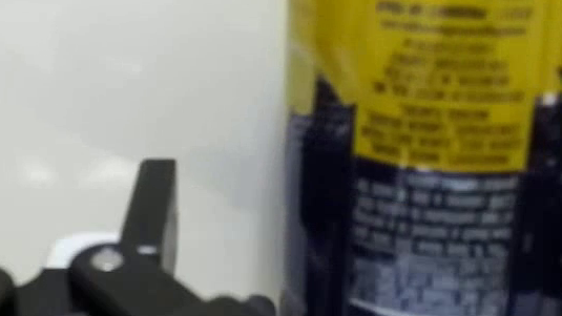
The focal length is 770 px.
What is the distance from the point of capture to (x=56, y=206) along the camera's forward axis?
7.18 inches

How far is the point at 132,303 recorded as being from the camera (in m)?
0.103

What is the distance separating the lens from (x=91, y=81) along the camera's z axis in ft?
0.558

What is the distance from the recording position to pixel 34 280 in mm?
119

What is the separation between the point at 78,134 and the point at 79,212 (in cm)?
2.0

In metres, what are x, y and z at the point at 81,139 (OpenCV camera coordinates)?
(-0.046, -0.004, 0.176)

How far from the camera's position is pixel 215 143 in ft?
0.590

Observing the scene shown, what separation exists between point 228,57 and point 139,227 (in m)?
0.056

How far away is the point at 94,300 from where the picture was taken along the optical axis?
107mm

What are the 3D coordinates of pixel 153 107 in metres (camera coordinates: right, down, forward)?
(-0.029, -0.012, 0.174)

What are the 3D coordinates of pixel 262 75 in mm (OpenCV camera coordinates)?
(-4, -19, 174)

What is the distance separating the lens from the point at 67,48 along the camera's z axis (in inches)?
6.54

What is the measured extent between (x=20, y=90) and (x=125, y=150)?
0.027 metres

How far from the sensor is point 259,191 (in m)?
0.188

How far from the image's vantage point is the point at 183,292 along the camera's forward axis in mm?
102
